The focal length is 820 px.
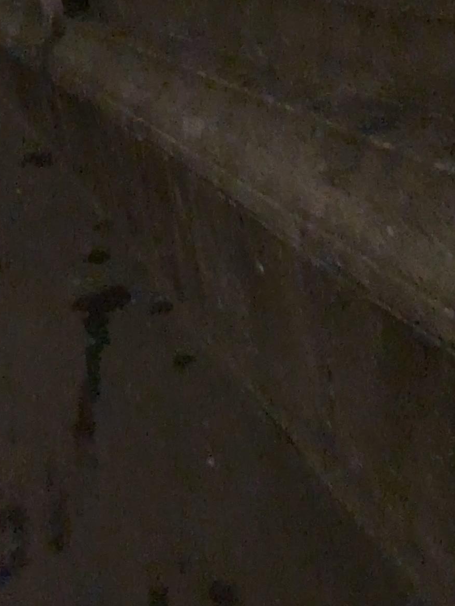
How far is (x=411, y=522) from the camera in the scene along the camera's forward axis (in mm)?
1394

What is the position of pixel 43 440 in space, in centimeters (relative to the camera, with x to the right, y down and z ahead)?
(-46, 34, 204)

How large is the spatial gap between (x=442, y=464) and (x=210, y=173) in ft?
2.96

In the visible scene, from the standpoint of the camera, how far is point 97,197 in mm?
3001

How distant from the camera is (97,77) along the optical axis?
2.70 metres

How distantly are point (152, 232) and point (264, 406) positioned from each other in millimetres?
766

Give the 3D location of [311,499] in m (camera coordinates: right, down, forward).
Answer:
(0.18, 0.42, 1.74)

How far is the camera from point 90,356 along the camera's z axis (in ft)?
7.77

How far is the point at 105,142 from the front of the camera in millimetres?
2743

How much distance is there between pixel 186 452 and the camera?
6.32ft

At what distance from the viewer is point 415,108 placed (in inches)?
53.6

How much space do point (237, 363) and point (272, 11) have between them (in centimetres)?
83

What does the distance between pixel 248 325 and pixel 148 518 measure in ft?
1.60

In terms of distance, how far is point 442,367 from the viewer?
1144mm

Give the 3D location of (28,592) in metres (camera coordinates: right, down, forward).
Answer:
(-0.40, 0.58, 1.63)

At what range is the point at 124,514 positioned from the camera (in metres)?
1.78

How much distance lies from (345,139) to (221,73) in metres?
0.64
